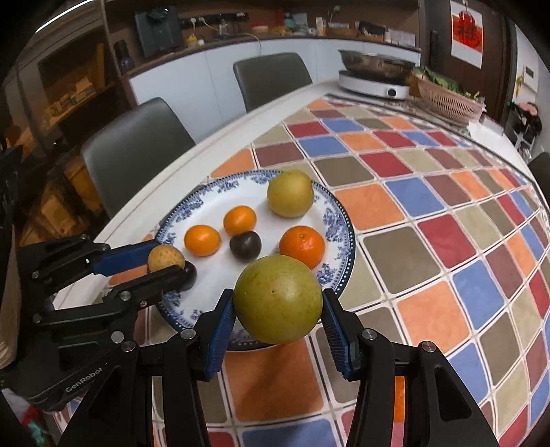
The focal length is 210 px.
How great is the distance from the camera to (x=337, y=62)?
1236 millimetres

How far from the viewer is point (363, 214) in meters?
0.224

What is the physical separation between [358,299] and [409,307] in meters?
0.050

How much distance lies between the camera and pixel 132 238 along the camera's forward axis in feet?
0.809

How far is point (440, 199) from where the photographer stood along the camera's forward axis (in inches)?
8.90

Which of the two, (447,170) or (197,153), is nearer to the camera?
(447,170)

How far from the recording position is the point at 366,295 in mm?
168

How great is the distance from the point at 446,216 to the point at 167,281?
303mm

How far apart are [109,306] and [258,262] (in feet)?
0.281

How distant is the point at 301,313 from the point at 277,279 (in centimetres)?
2.0

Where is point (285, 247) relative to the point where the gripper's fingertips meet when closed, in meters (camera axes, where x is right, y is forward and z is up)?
(0.005, 0.047, 0.028)

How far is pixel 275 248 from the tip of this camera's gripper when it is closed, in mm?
82

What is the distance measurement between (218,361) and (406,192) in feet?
0.911

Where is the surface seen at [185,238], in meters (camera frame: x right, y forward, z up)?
(-0.092, 0.197, -0.001)

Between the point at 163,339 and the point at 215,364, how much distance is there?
0.433 ft

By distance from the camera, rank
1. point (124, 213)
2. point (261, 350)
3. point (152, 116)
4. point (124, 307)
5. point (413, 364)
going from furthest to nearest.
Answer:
point (152, 116), point (124, 213), point (261, 350), point (124, 307), point (413, 364)

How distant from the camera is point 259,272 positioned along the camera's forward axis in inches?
3.99

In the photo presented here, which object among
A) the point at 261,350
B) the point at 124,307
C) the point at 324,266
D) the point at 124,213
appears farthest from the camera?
the point at 124,213

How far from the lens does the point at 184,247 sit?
219 mm

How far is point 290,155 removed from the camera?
31.3cm

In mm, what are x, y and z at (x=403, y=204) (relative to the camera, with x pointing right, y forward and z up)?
(154, 226, 40)

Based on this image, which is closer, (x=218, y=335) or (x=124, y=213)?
(x=218, y=335)

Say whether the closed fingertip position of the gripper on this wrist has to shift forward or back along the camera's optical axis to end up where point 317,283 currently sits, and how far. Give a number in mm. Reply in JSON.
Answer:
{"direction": "back", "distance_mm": 24}

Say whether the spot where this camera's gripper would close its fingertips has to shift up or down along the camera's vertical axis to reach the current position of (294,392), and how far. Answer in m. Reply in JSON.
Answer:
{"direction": "down", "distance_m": 0.079}

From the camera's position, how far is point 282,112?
443 mm

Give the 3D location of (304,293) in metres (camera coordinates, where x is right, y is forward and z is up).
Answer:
(0.012, 0.095, -0.026)

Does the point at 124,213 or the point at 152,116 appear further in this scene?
the point at 152,116
